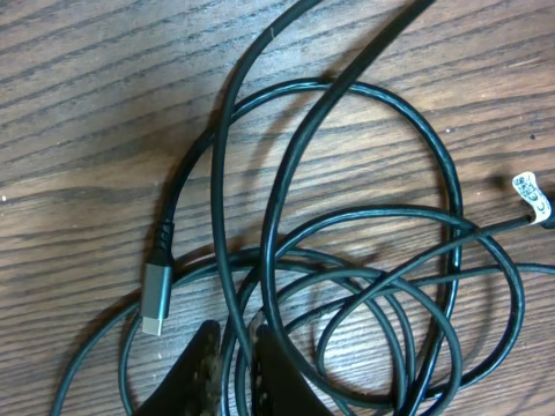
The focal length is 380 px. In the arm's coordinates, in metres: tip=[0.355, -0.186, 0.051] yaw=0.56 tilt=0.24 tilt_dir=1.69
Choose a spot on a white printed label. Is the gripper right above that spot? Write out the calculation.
White printed label: at (524, 180)
Going straight down, the gripper lands at: (227, 279)
Gap right in the image ≈ 0.113 m
Gap up in the image ≈ 0.034 m
Image right, in the arm's axes = (cos(yaw), sin(yaw)) = (cos(0.56), sin(0.56)) = (0.847, 0.531)
Image up, in the arm's axes = (-sin(yaw), cos(yaw)) = (-0.531, 0.847)
Move = gap right × image right + gap up × image up = 0.113 × (0.847, 0.531) + 0.034 × (-0.531, 0.847) = (0.078, 0.089) m
Target = tip + move = (0.355, -0.186) + (0.078, 0.089) = (0.433, -0.097) m
Distance to move = √(0.078² + 0.089²) = 0.118 m
Lined up (within 0.02 m)? 0.118 ≥ 0.02, so no
